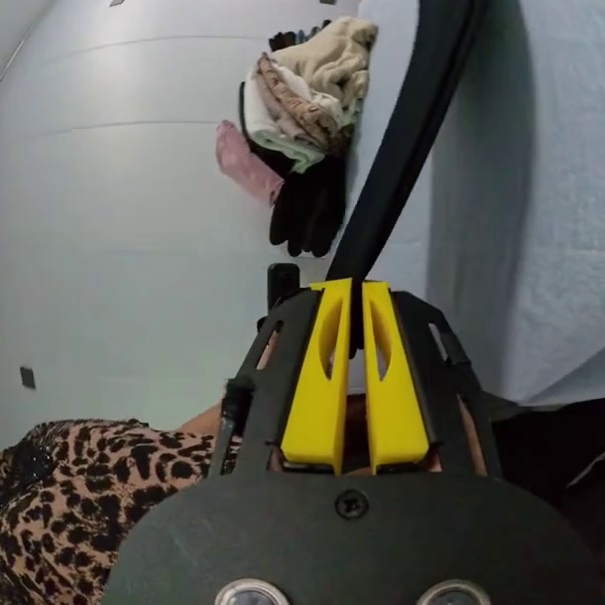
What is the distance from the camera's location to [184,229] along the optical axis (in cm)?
112.9

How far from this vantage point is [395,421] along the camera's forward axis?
6.5 cm

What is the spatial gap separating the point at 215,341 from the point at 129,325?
0.408 metres

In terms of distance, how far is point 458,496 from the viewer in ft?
0.137

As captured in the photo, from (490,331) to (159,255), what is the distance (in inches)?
48.18

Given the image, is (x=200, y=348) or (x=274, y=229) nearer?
(x=274, y=229)

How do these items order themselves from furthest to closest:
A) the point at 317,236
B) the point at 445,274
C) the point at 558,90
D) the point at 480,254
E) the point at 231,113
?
the point at 231,113
the point at 317,236
the point at 445,274
the point at 480,254
the point at 558,90

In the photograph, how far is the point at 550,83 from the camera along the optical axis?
13.6cm

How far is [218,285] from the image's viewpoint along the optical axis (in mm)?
1175

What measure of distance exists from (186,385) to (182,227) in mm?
689

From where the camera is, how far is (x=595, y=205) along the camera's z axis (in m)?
0.122

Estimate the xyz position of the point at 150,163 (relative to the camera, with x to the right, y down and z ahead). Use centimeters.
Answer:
(-70.1, -60.3, 107.2)

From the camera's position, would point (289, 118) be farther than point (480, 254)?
Yes

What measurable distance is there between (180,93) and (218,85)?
7.41 inches

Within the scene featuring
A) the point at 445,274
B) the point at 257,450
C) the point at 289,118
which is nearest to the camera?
the point at 257,450

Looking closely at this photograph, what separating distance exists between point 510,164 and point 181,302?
121.3cm

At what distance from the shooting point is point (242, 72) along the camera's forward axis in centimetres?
107.2

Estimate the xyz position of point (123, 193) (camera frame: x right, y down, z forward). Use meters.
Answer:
(-0.817, -0.468, 1.071)

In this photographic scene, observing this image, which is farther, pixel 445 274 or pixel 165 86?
pixel 165 86

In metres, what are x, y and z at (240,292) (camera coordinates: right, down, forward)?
(-0.267, -0.044, 1.190)

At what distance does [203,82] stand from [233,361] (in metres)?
1.309

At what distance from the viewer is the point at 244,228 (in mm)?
1159

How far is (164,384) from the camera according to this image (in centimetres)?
119.1
